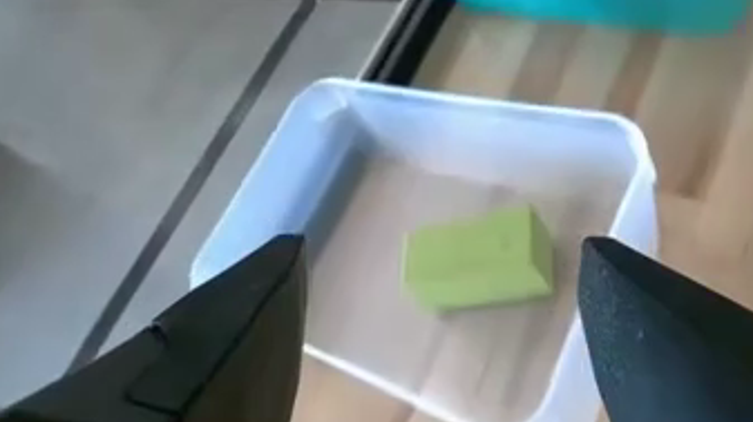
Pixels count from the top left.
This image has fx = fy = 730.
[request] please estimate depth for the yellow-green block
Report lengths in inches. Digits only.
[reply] 12.4
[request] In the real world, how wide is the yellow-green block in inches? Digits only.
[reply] 1.6
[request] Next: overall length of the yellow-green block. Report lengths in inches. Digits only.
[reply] 2.6
